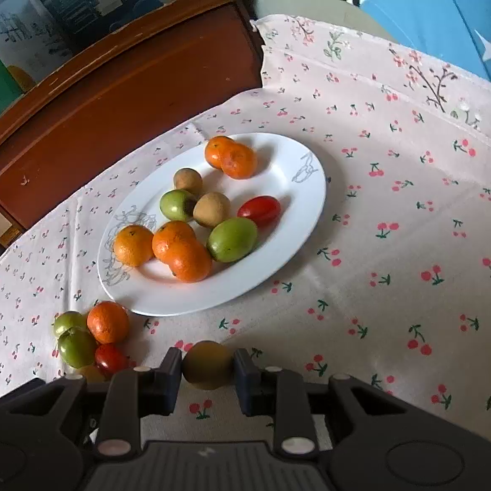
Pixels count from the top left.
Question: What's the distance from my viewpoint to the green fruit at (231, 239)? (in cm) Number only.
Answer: 19.7

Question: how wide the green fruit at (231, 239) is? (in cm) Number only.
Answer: 3.5

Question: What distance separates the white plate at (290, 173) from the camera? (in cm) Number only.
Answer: 23.6

